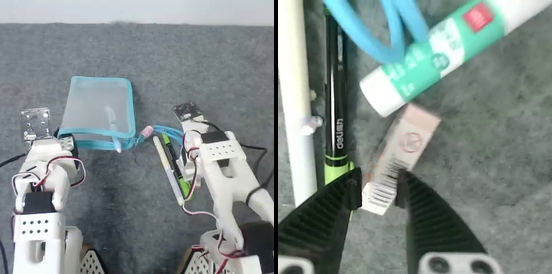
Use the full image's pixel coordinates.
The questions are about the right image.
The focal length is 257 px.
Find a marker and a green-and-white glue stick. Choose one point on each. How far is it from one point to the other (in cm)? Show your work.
Marker: pixel (335, 114), depth: about 12.5 cm
Green-and-white glue stick: pixel (447, 48), depth: about 10.8 cm
Gap across the image: about 5.6 cm
Depth gap = 12.5 - 10.8 = 1.7 cm
Distance = sqrt(gap across the image^2 + depth gap^2) = sqrt(5.6^2 + 1.7^2) = 5.9 cm
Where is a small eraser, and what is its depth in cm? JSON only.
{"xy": [404, 145], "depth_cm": 12.1}
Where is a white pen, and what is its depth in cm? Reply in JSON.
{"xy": [294, 102], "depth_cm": 12.2}
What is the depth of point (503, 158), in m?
0.139
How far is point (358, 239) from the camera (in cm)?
15.9
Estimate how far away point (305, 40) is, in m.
0.119
